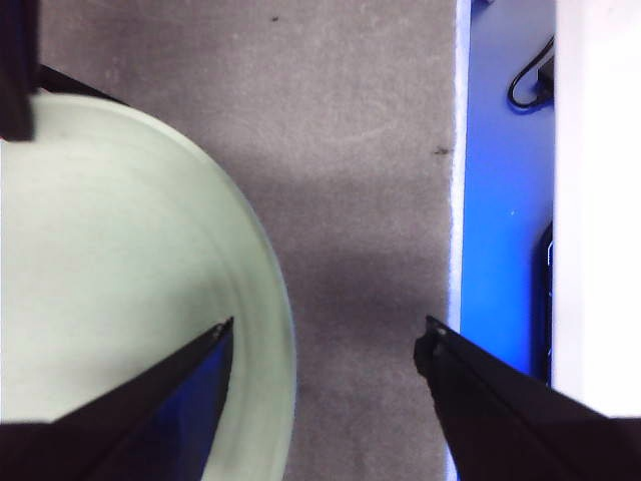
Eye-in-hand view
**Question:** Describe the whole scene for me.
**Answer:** A pale green round plate or dish sits on a grey, fabric-like surface at the left, with two dark gripper fingers reaching in from the bottom. On the right there's a bright blue strip with a black cable on it, next to a white panel or edge. Another dark object pokes in at the top left corner.

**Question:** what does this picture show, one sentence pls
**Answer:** A close view past two dark gripper fingers of a pale green round dish on a grey surface, with a blue and white area along the right side.

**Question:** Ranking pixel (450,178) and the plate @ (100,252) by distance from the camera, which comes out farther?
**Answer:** pixel (450,178)

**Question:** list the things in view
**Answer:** pale green dish, grey surface, dark gripper fingers, black cable, blue strip, white panel, dark object at top left

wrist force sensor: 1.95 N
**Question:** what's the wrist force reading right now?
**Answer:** 1.95 N

